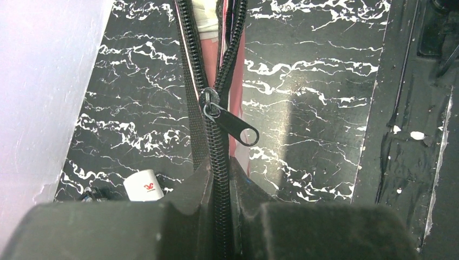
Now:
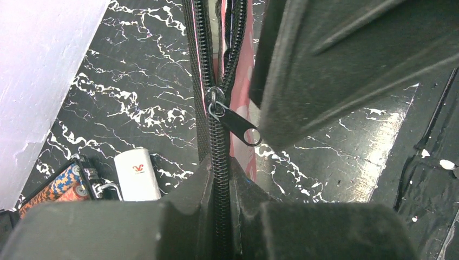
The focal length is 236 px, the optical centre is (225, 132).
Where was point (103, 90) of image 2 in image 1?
[104, 125]
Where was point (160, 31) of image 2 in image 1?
[146, 64]
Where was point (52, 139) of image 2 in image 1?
[65, 178]
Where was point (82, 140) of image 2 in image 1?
[91, 174]
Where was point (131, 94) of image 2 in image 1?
[129, 124]
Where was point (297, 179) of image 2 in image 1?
[288, 174]
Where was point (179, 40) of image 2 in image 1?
[164, 69]
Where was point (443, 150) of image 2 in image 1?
[411, 123]
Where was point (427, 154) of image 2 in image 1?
[399, 129]
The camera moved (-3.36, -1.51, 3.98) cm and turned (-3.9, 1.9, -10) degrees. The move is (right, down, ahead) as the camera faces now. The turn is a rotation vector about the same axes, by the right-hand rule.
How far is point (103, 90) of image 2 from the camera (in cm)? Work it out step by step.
Same point in image 1: (104, 125)
Lens distortion: small
Corrected for the turn = (104, 125) rotated by (3.9, -1.9, 10) degrees = (98, 86)
Disparity in x = 98 - 103 = -5 px, too small to triangulate
Depth: about 56.1 cm
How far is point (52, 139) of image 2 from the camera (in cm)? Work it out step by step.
Same point in image 1: (65, 178)
Lens distortion: small
Corrected for the turn = (65, 178) rotated by (3.9, -1.9, 10) degrees = (50, 133)
Disparity in y = 133 - 139 = -6 px, too small to triangulate
Depth: about 59.0 cm
